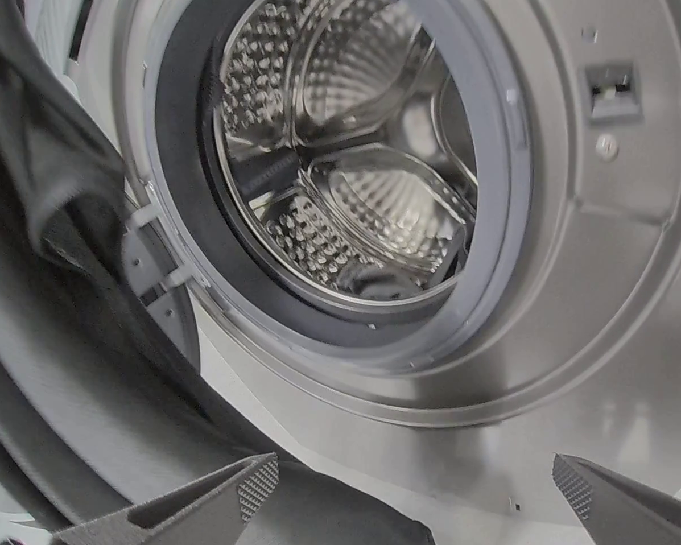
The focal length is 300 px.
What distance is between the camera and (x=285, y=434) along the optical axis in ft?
2.10

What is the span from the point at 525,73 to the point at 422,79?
0.32 metres

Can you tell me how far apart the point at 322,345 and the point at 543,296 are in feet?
0.66

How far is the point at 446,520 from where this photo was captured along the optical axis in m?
0.32

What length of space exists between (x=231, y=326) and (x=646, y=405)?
41.7cm

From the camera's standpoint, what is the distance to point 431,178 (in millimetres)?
427

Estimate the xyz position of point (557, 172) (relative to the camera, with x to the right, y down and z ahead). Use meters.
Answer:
(0.084, -0.043, 0.096)

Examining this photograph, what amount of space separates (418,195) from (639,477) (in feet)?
1.50

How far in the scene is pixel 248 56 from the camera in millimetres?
378

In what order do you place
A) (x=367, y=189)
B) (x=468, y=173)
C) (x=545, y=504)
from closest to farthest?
(x=545, y=504), (x=468, y=173), (x=367, y=189)

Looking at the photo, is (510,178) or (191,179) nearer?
(510,178)

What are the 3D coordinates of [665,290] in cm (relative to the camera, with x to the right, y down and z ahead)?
(13.8, 0.3, 7.8)

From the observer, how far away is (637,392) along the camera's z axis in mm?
103

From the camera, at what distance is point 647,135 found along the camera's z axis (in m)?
0.07

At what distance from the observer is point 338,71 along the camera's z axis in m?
0.45

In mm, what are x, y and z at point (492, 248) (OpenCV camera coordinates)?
(72, -13, 128)

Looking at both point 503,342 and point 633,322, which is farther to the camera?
point 503,342

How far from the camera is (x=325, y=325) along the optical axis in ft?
1.01

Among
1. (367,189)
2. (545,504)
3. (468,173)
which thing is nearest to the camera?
(545,504)

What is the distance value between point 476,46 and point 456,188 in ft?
1.12

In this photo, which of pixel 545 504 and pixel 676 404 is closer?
pixel 676 404

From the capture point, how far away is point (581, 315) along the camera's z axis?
0.11 metres

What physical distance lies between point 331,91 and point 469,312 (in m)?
0.46
